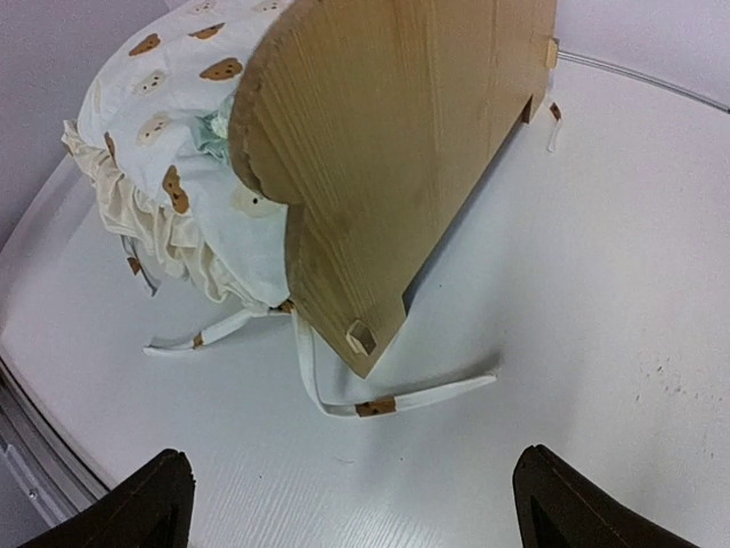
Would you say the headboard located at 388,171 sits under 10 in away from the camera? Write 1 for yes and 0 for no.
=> 1
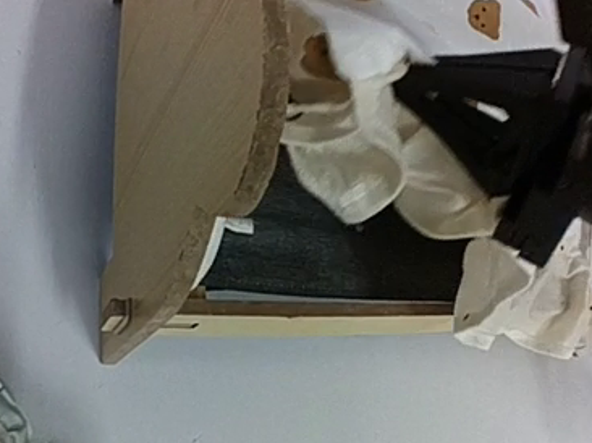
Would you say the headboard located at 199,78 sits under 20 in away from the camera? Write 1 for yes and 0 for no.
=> 1
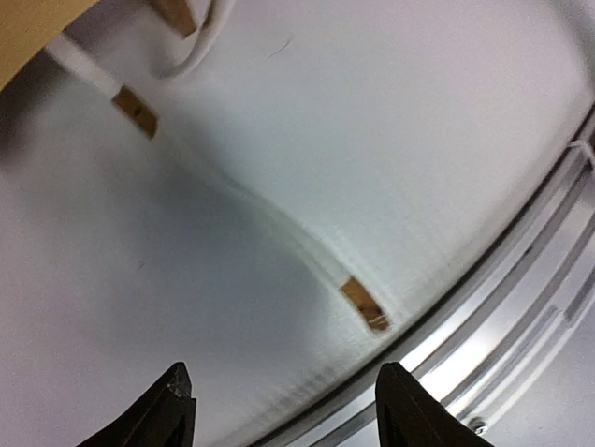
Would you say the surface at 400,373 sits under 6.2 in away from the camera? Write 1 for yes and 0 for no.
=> 1
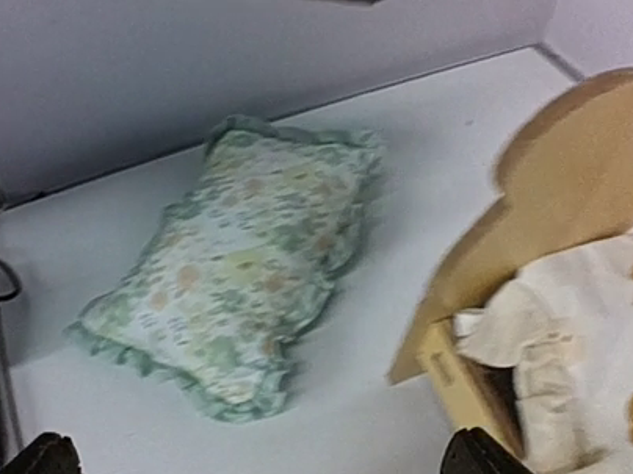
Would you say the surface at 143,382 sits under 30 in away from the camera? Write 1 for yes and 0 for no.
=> 1
